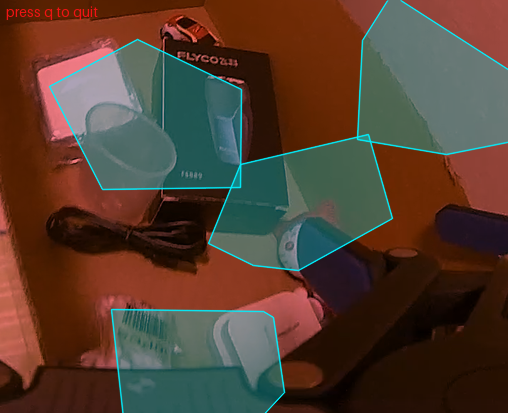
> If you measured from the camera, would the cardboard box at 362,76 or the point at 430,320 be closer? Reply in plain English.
the point at 430,320
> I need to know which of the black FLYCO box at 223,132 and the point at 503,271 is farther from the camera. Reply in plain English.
The black FLYCO box at 223,132 is farther.
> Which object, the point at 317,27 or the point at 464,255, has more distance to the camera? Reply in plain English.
That would be the point at 317,27.
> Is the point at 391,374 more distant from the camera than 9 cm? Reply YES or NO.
NO
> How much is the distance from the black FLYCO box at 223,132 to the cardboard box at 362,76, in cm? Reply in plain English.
Looks like 9.5 cm.
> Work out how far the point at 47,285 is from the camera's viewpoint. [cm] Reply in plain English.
29.4 cm or so.
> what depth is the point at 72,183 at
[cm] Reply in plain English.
33.0 cm or so.
